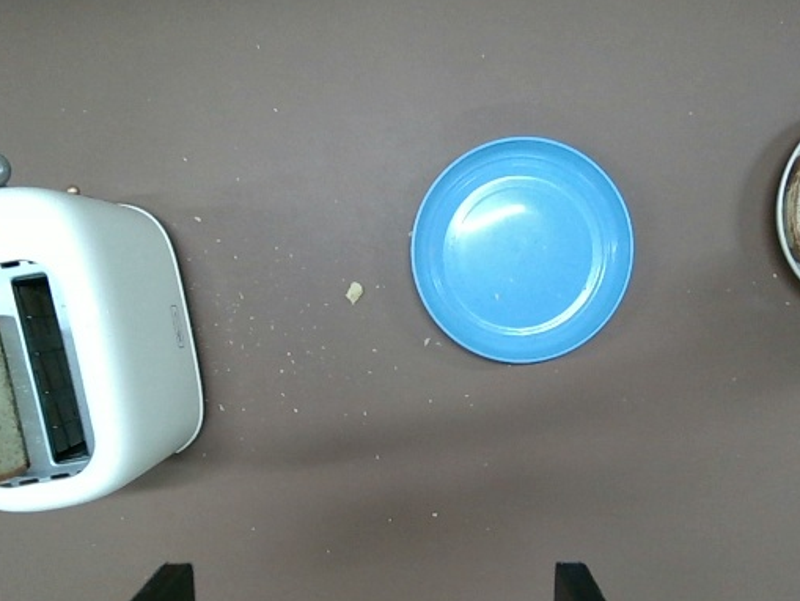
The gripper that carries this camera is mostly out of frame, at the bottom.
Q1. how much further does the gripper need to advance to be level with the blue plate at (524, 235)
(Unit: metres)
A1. The approach-axis offset between the TCP and the blue plate is 0.402 meters.

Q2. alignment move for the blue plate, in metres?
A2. Pointing the fingers straight at the blue plate calls for a shift of 0.109 meters right and 0.127 meters up.

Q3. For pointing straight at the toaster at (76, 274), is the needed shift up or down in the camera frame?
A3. Going by the hand-eye camera, the hand must shift toward the toaster up.

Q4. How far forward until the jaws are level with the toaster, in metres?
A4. The axial distance from the jaws to the toaster is 0.248 meters.

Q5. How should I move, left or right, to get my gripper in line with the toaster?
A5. To center on the toaster, the arm must translate left.

